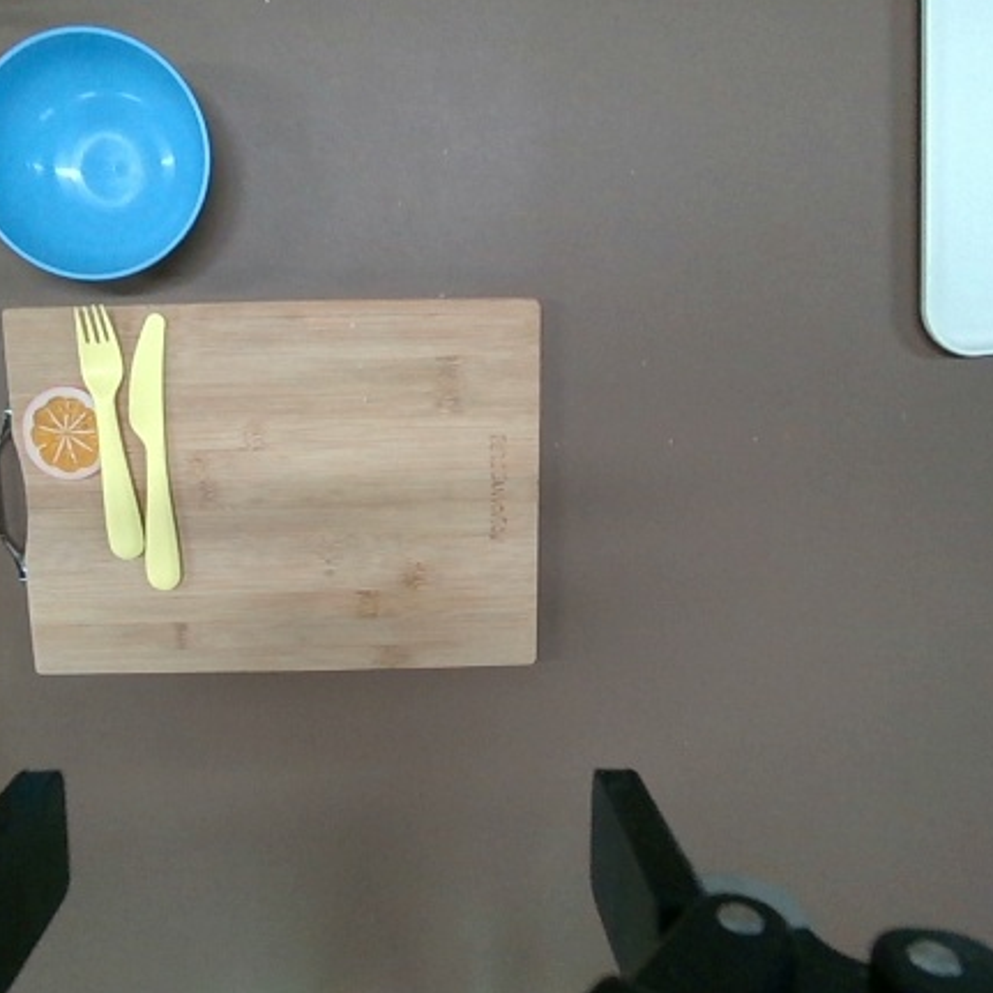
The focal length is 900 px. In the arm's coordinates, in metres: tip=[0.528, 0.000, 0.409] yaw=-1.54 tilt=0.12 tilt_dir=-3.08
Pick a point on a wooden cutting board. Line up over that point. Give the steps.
Wooden cutting board: at (358, 436)
Spot straight below the gripper: (368, 422)
Error right in the picture ≈ -0.007 m
Error up in the picture ≈ -0.009 m
Picture right, in the arm's axes = (cos(yaw), sin(yaw)) = (cos(-1.54), sin(-1.54)) = (0.031, -1.000)
Picture up, in the arm's axes = (-sin(yaw), cos(yaw)) = (1.000, 0.031)
Move = error right · picture right + error up · picture up = -0.007 · (0.031, -1.000) + (-0.009) · (1.000, 0.031) = (-0.009, 0.007) m
Goal = tip + move = (0.528, 0.000) + (-0.009, 0.007) = (0.519, 0.007) m
Length of the move = √((-0.009)² + 0.007²) = 0.011 m
Lined up before the move (within 0.02 m)? 0.011 < 0.02, so yes
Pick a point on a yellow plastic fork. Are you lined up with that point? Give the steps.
Yellow plastic fork: at (100, 360)
Spot straight below the gripper: (368, 422)
Error right in the picture ≈ -0.162 m
Error up in the picture ≈ 0.043 m
Picture right, in the arm's axes = (cos(yaw), sin(yaw)) = (cos(-1.54), sin(-1.54)) = (0.031, -1.000)
Picture up, in the arm's axes = (-sin(yaw), cos(yaw)) = (1.000, 0.031)
Move = error right · picture right + error up · picture up = -0.162 · (0.031, -1.000) + 0.043 · (1.000, 0.031) = (0.038, 0.163) m
Goal = tip + move = (0.528, 0.000) + (0.038, 0.163) = (0.566, 0.163) m
Length of the move = √(0.038² + 0.163²) = 0.167 m
Lined up (within 0.02 m)? 0.167 ≥ 0.02, so no
